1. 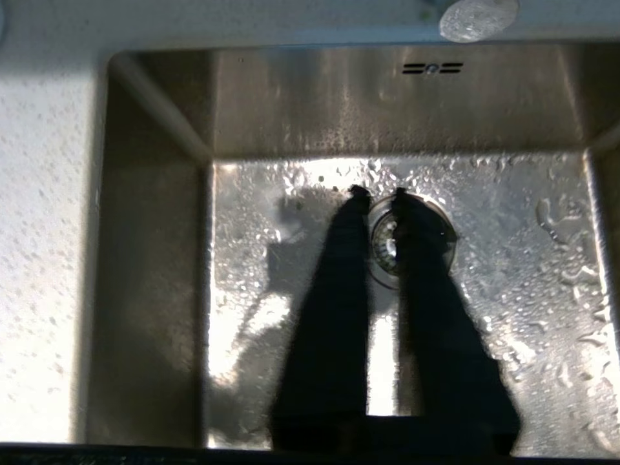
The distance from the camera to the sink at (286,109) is 40.9 centimeters.
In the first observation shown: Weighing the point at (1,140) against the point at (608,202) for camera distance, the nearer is the point at (1,140).
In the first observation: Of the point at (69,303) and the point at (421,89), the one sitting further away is the point at (421,89).
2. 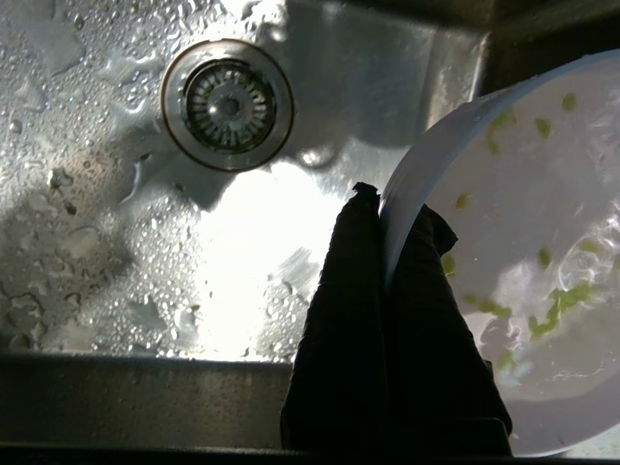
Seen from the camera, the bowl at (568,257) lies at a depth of 16.7 centimeters.
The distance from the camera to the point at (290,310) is 46.4 centimeters.
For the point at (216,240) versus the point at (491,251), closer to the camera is the point at (491,251).
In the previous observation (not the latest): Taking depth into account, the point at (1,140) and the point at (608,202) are 59.2 centimeters apart.
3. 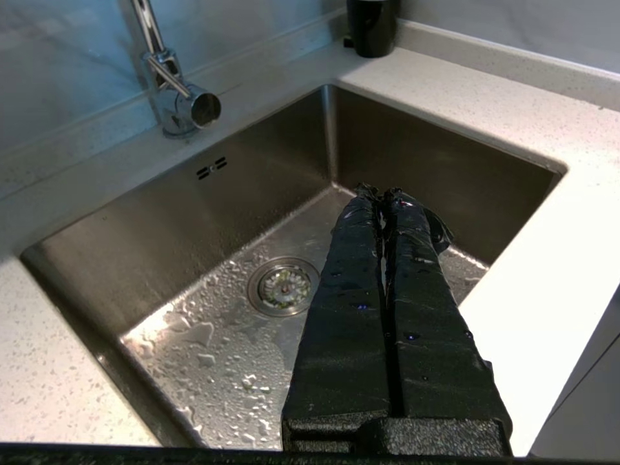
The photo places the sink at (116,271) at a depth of 58.7 centimeters.
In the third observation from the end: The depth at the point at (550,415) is 45.4 centimeters.
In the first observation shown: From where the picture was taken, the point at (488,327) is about 47.7 centimeters away.
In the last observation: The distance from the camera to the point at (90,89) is 56.3 centimeters.
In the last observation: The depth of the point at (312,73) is 71.7 centimeters.
